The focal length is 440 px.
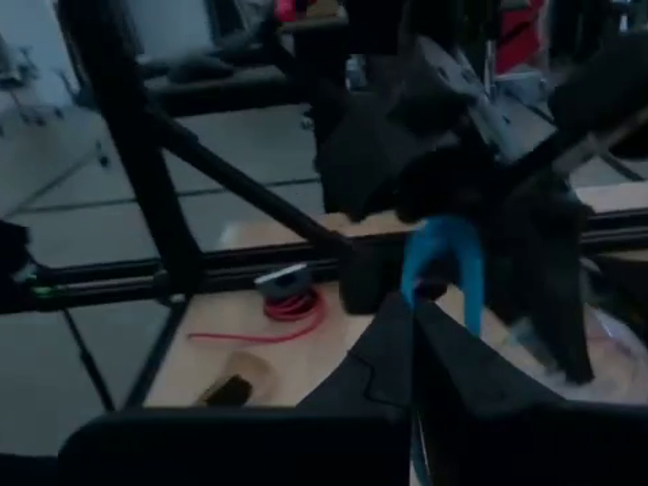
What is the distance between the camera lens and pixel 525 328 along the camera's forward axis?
7.12 inches

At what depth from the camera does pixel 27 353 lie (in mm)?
1636

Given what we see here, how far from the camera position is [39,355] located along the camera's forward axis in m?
1.610

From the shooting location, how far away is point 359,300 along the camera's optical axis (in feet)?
0.773

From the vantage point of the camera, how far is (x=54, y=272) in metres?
0.640

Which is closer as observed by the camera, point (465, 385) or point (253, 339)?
point (465, 385)

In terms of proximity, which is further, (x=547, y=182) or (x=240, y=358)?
(x=240, y=358)

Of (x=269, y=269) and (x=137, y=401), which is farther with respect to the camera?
(x=269, y=269)

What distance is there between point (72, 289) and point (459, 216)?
1.903ft

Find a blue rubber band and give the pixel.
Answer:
(473,277)

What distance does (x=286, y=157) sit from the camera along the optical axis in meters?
3.020

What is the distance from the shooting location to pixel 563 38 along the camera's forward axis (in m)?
3.455

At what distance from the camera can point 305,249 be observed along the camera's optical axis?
597mm

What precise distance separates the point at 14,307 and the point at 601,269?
0.722 m

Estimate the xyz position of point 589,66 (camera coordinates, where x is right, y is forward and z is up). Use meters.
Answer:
(0.095, 0.149, 0.063)

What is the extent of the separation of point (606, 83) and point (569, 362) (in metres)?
0.106

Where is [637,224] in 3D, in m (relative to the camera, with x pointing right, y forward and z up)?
(0.430, 0.562, 0.025)

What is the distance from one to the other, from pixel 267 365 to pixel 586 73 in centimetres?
37.9
